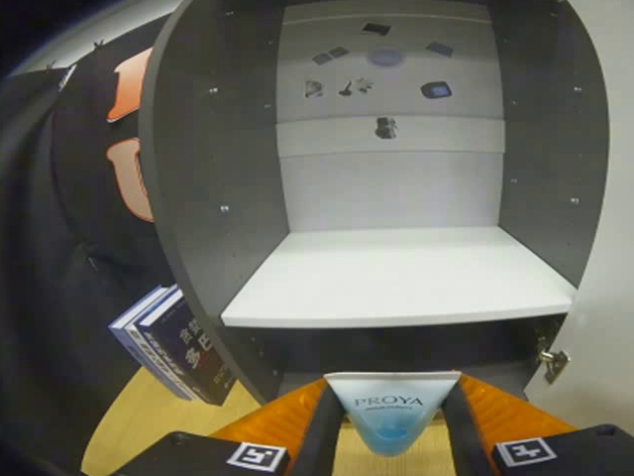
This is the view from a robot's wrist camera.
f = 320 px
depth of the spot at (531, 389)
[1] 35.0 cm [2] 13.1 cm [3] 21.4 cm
[1]
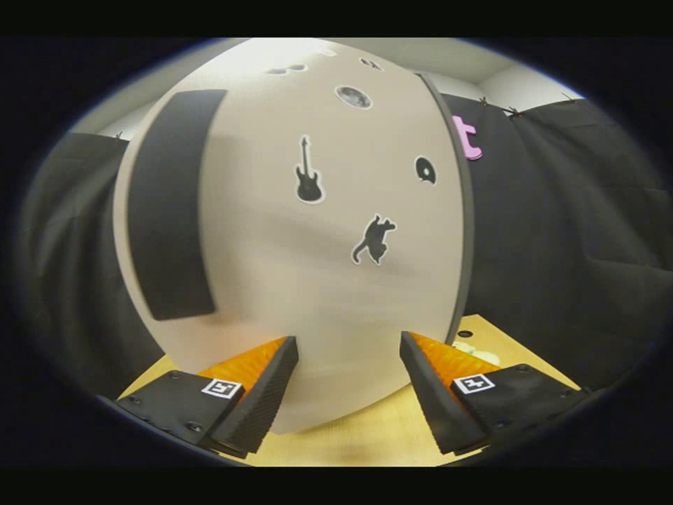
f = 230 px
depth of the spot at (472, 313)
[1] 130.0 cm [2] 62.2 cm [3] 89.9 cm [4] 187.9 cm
[3]
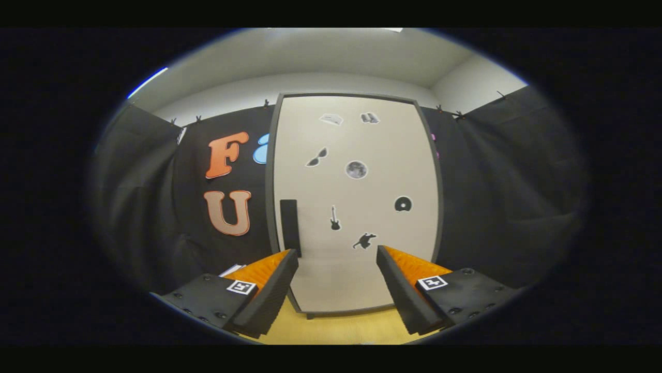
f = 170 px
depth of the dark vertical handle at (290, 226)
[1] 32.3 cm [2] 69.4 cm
[1]
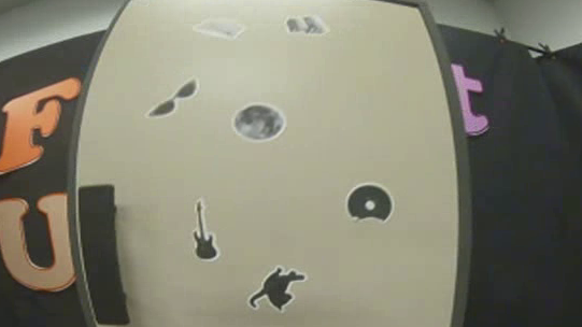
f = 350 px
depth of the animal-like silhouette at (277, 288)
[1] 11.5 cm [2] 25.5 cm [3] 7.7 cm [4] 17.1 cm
[2]
